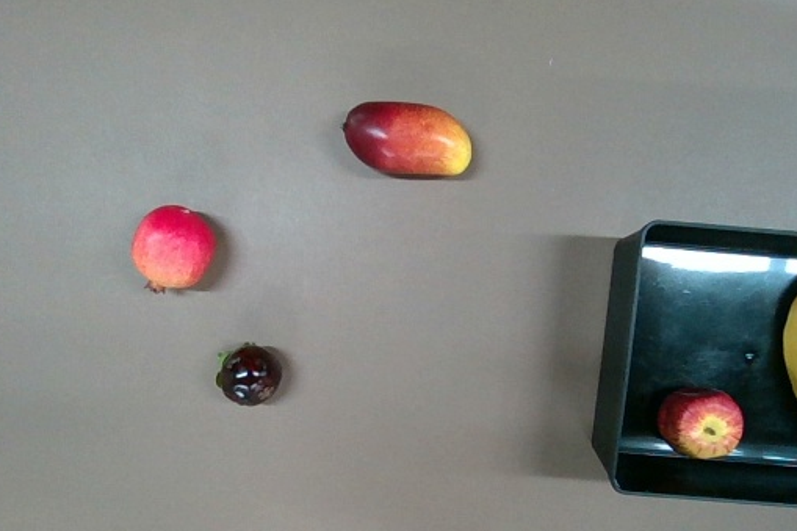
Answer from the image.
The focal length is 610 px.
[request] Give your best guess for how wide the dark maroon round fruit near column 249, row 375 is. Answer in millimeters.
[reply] It's about 59 mm across.
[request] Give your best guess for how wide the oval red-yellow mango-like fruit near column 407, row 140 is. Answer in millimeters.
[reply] It's about 65 mm across.
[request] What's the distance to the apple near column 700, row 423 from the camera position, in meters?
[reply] Approximately 0.571 m.
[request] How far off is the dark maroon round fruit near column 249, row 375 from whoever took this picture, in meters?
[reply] Depth: 0.591 m.
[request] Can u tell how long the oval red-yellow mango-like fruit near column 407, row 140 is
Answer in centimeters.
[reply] Around 11.7 cm long.
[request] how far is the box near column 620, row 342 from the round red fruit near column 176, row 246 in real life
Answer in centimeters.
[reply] 41.8 cm or so.
